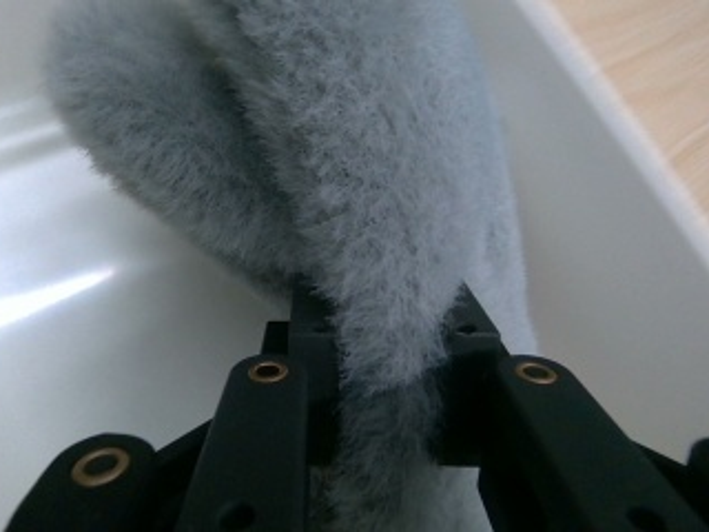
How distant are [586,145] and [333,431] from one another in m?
0.244

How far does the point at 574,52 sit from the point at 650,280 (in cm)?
13.9

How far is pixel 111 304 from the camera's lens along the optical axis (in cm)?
16.0

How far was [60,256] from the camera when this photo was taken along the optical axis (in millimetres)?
158

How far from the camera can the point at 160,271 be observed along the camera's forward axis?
0.552ft

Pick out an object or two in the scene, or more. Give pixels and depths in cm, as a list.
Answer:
- white bin wall [612,256]: 25.0 cm
- grey mitten [382,222]: 8.5 cm

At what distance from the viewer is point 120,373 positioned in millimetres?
155

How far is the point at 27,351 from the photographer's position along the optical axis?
0.484ft

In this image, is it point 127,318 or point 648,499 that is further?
point 127,318

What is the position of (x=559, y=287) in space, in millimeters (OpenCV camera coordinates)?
(98, 10, 234)

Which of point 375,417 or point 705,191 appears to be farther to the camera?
point 705,191

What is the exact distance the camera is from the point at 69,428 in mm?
146

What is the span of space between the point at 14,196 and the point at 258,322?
94mm

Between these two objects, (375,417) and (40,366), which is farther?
(40,366)

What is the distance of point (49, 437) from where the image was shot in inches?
5.64

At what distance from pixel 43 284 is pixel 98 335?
0.025 meters

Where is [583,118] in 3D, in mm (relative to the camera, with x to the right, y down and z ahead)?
(127, -82, 273)

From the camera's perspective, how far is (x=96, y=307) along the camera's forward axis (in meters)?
0.158
